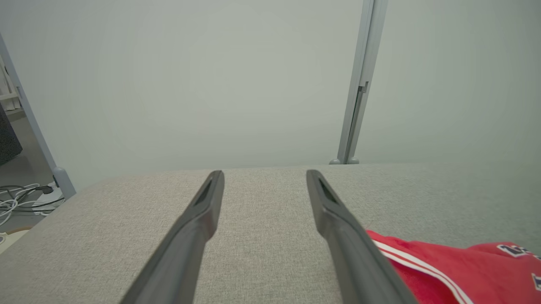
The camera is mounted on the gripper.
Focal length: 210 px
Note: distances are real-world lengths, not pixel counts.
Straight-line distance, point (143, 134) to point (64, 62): 27 cm.
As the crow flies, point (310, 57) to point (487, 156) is 82 cm.
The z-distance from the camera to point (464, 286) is 16 cm.
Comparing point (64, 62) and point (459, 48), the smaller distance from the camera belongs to point (64, 62).
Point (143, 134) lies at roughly 64 cm from the camera.
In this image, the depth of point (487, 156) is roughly 79 cm.
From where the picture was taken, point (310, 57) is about 59 cm away.
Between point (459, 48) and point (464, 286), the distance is 77 cm.
